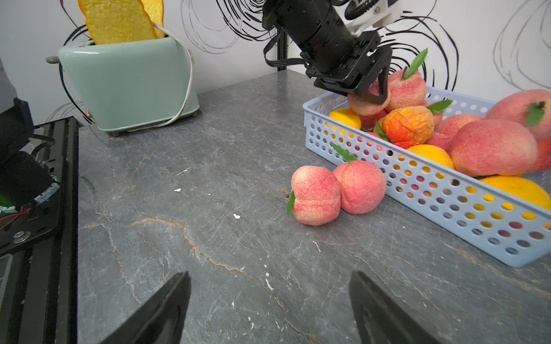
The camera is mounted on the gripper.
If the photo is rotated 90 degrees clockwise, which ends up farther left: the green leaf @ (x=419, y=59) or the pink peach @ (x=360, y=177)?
The pink peach
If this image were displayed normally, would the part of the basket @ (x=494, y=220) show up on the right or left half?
Right
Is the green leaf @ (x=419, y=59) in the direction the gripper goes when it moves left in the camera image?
No
